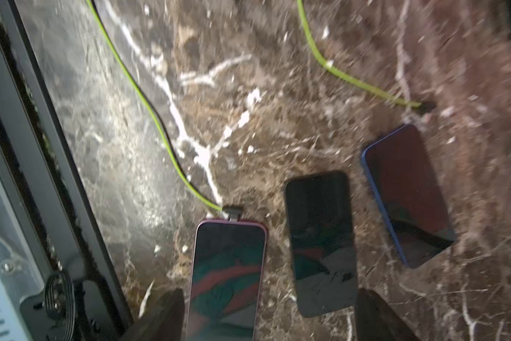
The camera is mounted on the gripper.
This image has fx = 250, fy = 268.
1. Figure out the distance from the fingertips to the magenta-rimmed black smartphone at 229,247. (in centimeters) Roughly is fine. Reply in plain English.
Straight-line range from the fingertips to the magenta-rimmed black smartphone at 229,247: 16cm.
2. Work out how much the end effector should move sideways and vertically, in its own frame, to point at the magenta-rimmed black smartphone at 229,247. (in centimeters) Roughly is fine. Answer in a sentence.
Aligning the claw with the magenta-rimmed black smartphone at 229,247 in the gripper's own frame takes 4cm to the left and 10cm down.
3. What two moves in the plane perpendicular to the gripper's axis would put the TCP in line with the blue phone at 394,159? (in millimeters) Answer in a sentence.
The alignment correction needed for the blue phone at 394,159 in the tool frame is 135mm to the right and 29mm down.
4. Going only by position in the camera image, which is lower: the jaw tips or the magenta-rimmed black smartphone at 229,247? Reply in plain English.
In the camera image, the jaw tips appear lower than the magenta-rimmed black smartphone at 229,247.
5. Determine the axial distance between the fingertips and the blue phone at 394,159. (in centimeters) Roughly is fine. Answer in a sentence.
The forward distance from the fingertips along the gripper's axis to the blue phone at 394,159 is 18cm.
